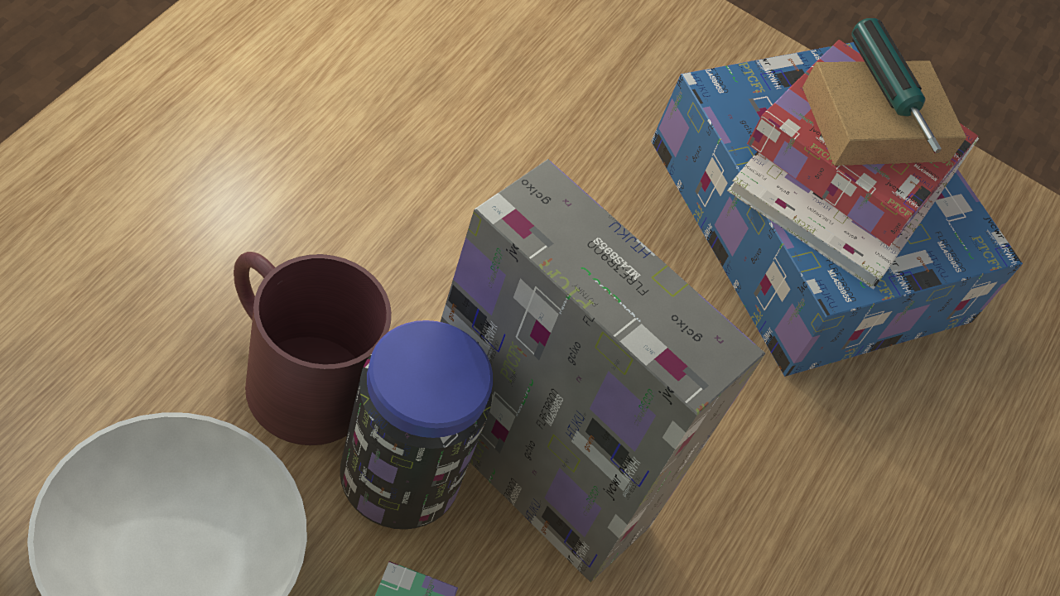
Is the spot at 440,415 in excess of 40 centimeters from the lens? Yes.
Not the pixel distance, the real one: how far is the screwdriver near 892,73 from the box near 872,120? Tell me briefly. About 3.5 centimeters, straight-line.
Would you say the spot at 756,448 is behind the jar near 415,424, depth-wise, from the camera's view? Yes.
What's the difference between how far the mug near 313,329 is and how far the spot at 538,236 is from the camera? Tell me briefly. Roughly 17.7 centimeters farther from the camera.
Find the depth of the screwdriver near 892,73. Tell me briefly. Estimated at 95.9 centimeters.
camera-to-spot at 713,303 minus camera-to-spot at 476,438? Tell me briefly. Roughly 21.9 centimeters farther from the camera.
